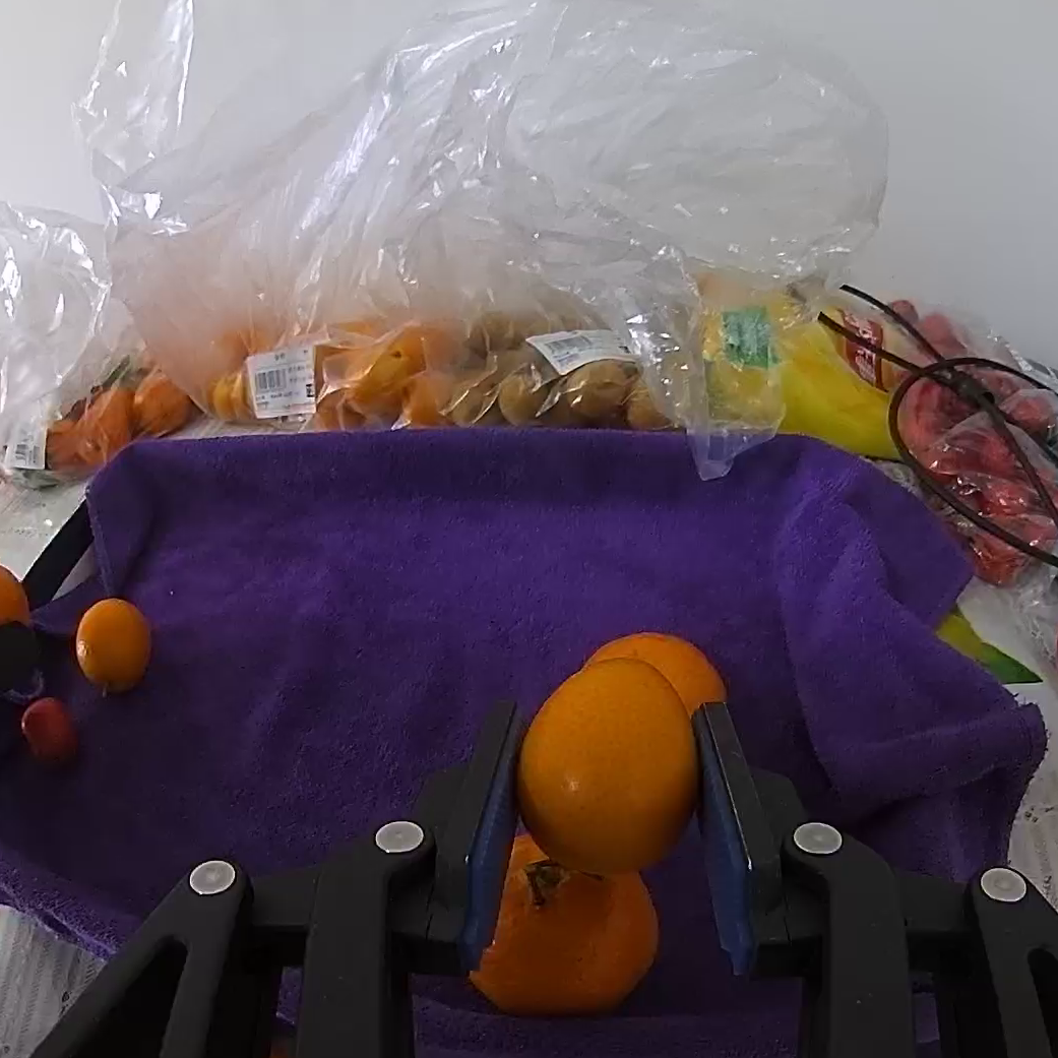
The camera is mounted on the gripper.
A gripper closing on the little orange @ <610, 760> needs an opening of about 2.9 cm.
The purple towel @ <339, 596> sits 21.9 cm from the camera.
